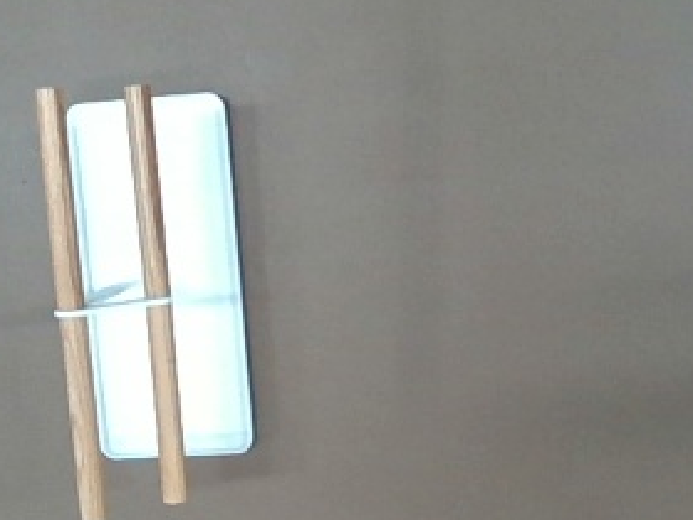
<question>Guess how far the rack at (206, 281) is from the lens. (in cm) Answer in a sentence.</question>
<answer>The depth is 63.8 cm.</answer>
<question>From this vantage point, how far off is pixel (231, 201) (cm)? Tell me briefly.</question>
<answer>Somewhere near 63.5 cm.</answer>
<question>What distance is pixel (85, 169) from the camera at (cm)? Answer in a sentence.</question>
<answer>That's 64.1 cm.</answer>
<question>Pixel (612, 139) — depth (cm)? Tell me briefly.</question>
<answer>Roughly 62.3 cm.</answer>
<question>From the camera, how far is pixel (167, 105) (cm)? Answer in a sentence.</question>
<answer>Pixel (167, 105) sits about 63.2 cm away.</answer>
